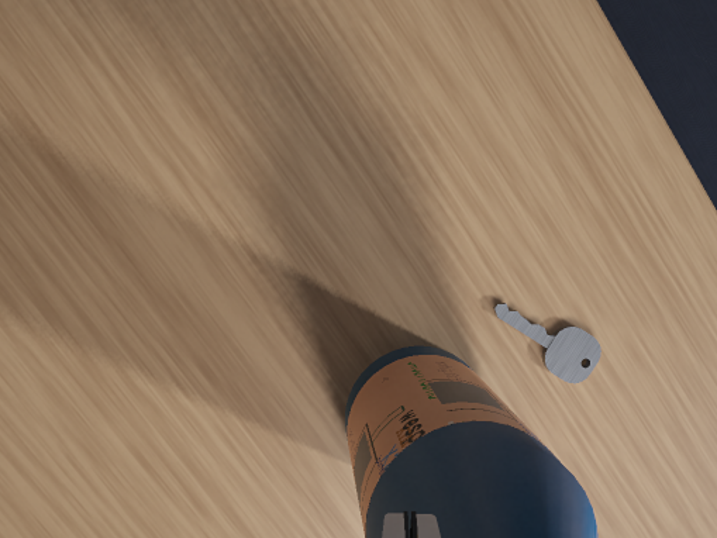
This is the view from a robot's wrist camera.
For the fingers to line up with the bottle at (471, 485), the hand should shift 15 mm to the right.
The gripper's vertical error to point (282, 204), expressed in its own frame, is 20 mm up.
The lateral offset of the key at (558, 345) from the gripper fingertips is 66 mm to the right.
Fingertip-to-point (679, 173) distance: 196 mm.
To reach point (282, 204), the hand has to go left.
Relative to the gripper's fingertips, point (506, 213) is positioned 44 mm to the right, 13 mm up and 143 mm forward.
